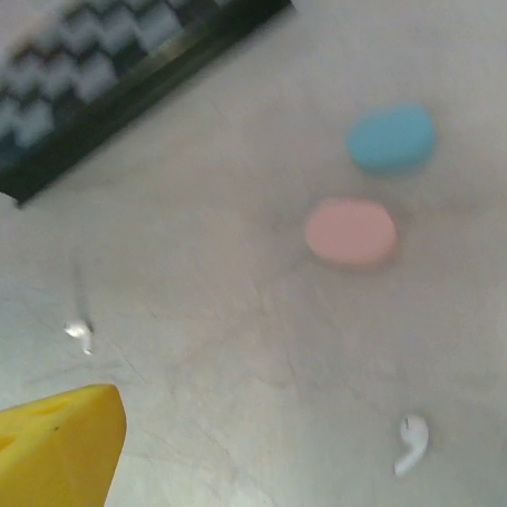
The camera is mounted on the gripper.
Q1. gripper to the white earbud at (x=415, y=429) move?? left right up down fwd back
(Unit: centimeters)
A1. Travel 5.3 cm right, 13.5 cm down and 10.9 cm forward.

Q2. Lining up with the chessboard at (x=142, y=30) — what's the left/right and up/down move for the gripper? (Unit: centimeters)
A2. I'd say 17.4 cm left and 7.0 cm up.

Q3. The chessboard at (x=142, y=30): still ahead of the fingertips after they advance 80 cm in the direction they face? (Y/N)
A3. N

